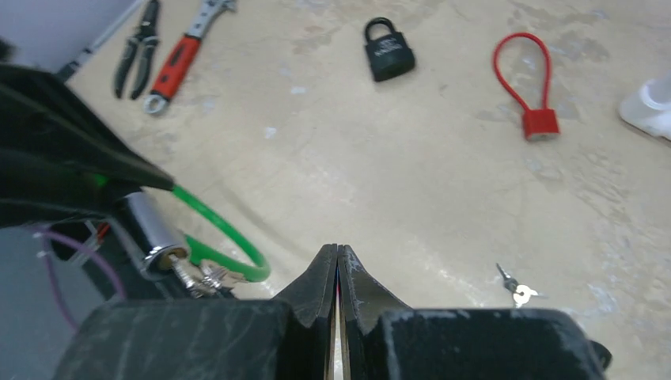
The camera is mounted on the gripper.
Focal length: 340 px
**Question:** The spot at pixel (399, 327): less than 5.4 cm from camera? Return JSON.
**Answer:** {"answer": true}

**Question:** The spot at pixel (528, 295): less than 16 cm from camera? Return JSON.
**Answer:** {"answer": false}

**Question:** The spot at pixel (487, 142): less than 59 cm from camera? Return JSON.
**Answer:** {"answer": true}

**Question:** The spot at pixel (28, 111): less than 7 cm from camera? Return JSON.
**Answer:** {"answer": false}

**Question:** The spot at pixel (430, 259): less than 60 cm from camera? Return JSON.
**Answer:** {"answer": true}

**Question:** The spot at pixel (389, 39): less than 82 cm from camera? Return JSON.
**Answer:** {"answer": true}

